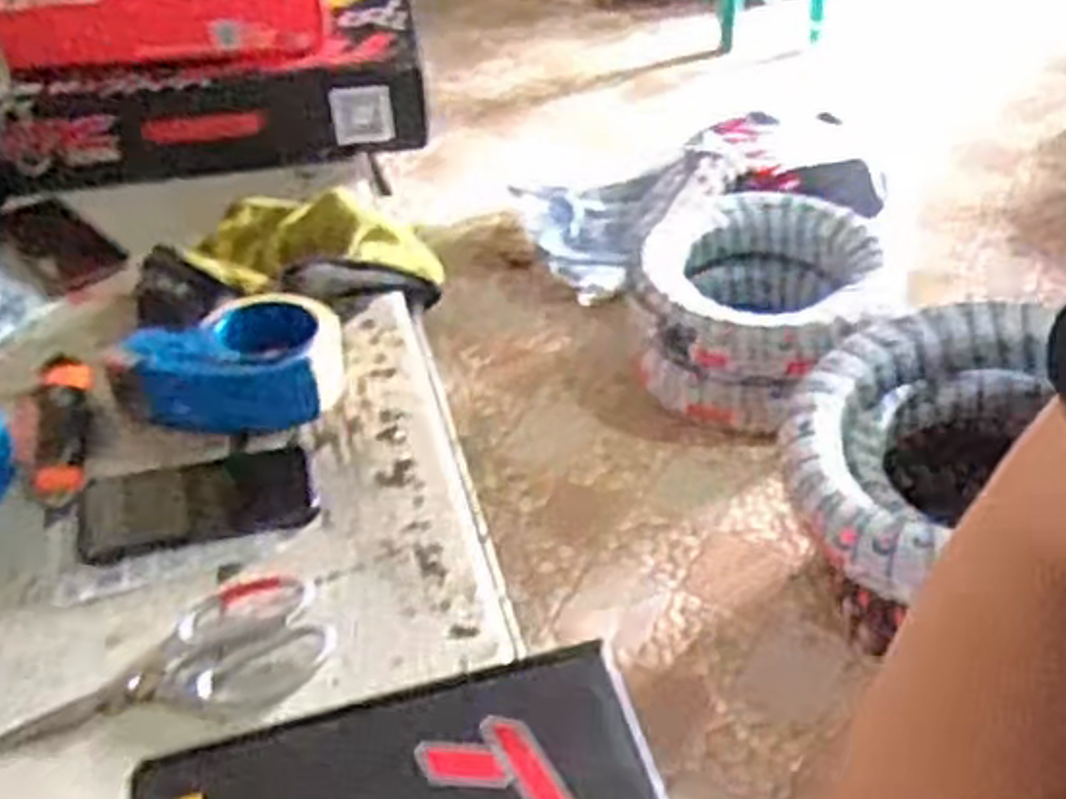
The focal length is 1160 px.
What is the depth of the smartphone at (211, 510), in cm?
81.7
